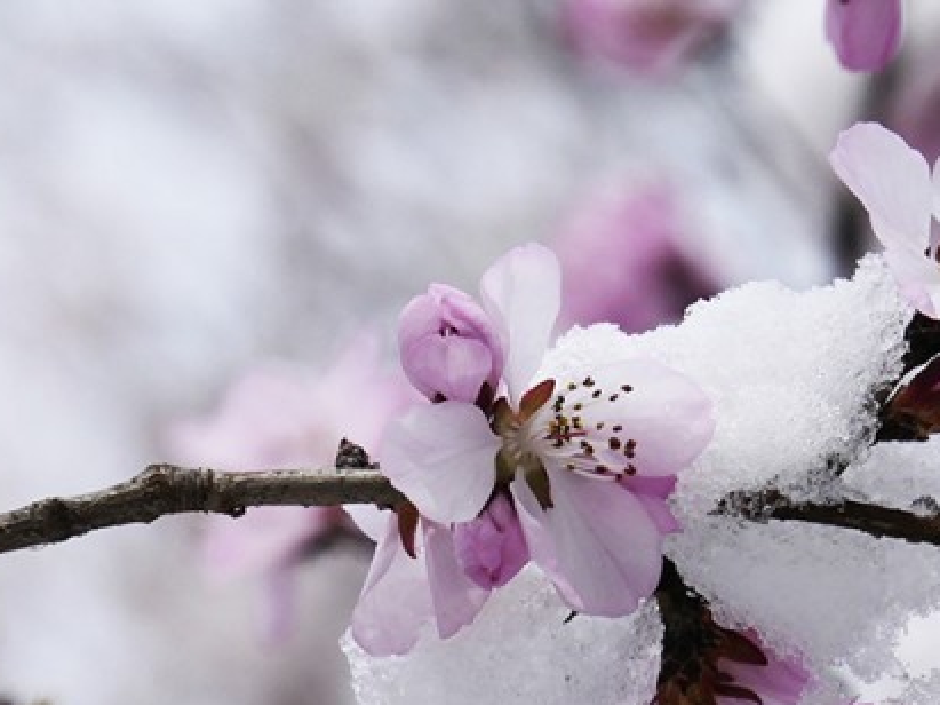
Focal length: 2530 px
measured depth of the small twig at (3,541) (m): 0.233
the pink blossom at (540,461) measured width (m): 0.037
depth reading for the pink blossom at (540,461) (m): 0.246
